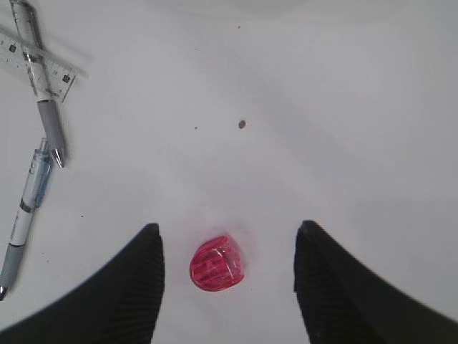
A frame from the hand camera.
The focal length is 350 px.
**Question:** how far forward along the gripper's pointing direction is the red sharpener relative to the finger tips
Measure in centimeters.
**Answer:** 11.9 centimeters

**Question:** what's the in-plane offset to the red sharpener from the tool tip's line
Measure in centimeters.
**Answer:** left by 0.6 centimeters, then down by 11.8 centimeters

